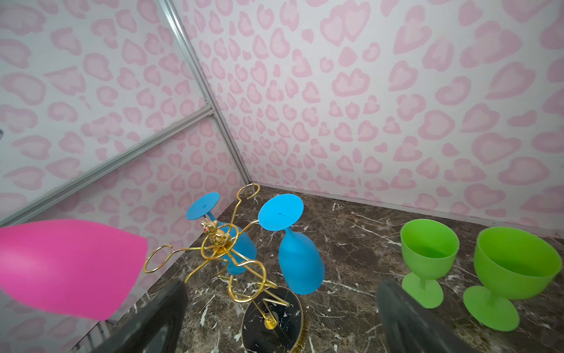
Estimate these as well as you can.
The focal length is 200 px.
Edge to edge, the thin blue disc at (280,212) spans 75 millimeters.
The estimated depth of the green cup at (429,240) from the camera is 386 millimeters.
